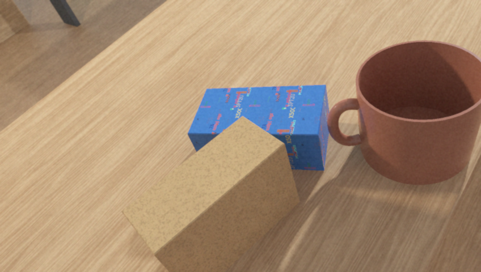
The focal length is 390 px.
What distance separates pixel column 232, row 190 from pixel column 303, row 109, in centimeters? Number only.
11.9

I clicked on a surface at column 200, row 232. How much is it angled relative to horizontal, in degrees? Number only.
90

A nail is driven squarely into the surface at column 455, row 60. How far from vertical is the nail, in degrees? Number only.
90

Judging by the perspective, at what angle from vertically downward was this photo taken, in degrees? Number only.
45

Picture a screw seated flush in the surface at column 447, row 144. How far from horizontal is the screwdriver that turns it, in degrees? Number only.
1

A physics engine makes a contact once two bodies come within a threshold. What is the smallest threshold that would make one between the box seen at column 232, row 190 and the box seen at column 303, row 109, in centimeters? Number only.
0.6

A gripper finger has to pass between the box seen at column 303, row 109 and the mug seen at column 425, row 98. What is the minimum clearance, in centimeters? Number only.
0.5

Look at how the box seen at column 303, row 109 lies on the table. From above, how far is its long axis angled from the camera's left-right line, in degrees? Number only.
14

